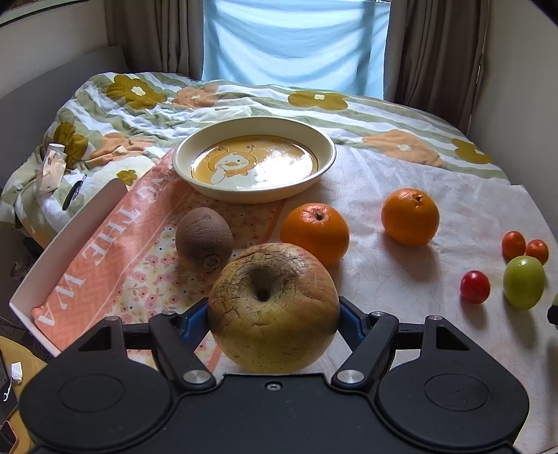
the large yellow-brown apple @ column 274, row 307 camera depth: 0.110 meters
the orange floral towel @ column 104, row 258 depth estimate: 0.217 meters
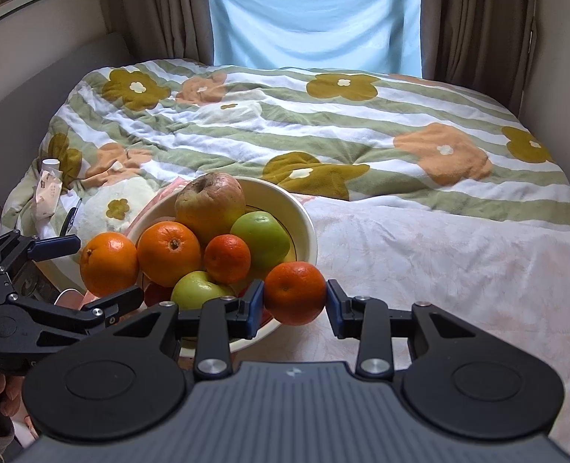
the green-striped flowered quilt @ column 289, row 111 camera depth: 0.821 meters
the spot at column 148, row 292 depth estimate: 0.226 meters
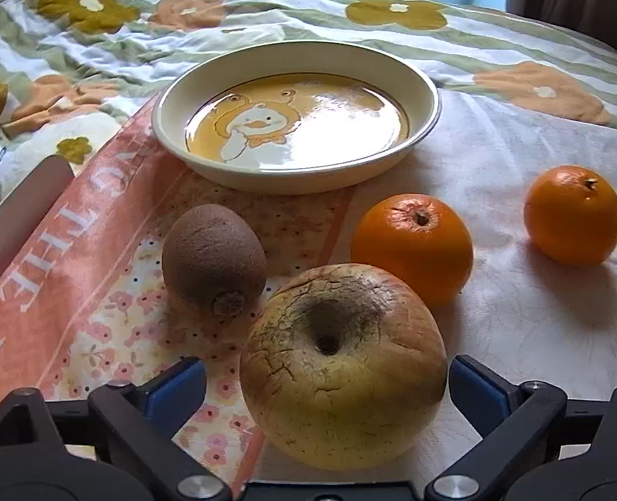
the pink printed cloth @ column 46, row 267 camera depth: 0.219 meters
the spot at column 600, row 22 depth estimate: 1.075 meters
